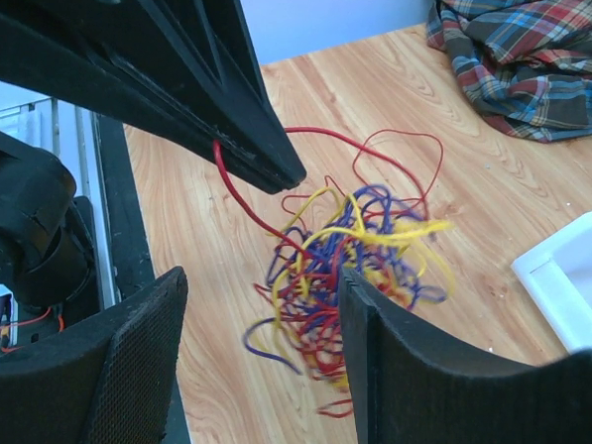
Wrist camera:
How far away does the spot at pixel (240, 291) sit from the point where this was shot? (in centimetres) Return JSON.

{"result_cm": 37.5}

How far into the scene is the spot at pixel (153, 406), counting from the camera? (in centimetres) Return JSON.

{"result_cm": 10.6}

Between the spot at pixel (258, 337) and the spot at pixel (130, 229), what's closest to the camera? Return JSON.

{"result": "spot at pixel (258, 337)"}

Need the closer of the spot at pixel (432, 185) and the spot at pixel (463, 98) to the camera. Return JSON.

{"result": "spot at pixel (432, 185)"}

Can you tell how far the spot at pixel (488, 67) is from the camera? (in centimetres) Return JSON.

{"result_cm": 53.5}

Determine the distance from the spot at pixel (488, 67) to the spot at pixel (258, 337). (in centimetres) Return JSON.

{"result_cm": 43.6}

